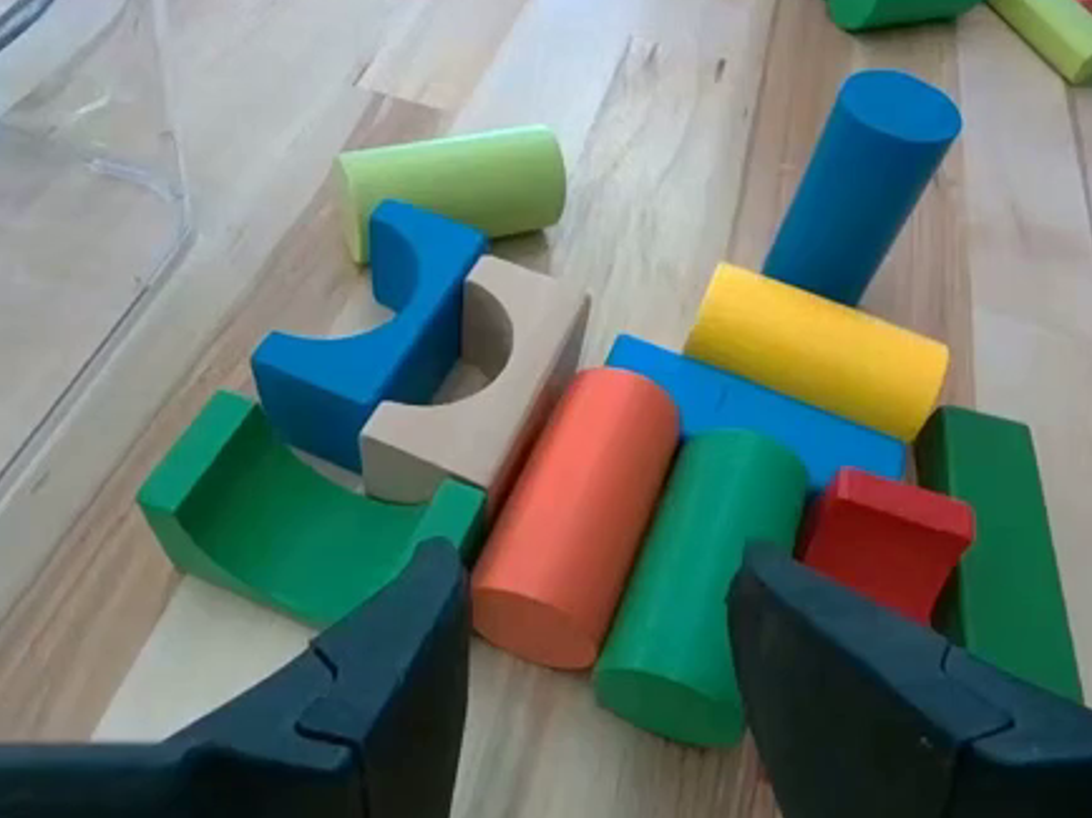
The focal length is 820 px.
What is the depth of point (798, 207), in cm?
21.5
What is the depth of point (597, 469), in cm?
16.2
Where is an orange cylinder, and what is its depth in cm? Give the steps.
Position in the image: (572, 524)
Opposite edges: (518, 656), (631, 373)
Size in pixels = sqrt((631 - 518)^2 + (656 - 373)^2) = 305 px
Actual size: about 6.3 cm
Depth = focal length * actual size / size in pixels = 820 * 6.3 / 305 = 16.9 cm
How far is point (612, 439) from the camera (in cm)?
16.7
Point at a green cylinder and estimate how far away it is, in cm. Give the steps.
Position in the image: (741, 481)
Opposite edges: (659, 733), (742, 432)
Size in pixels = sqrt((742 - 659)^2 + (733 - 432)^2) = 312 px
Actual size: about 6.3 cm
Depth = focal length * actual size / size in pixels = 820 * 6.3 / 312 = 16.6 cm
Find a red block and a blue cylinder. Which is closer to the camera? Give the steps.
Red block: pixel (891, 532), depth: about 16.4 cm
Blue cylinder: pixel (891, 132), depth: about 18.9 cm
Compare the depths: 16.4 < 18.9
Answer: red block
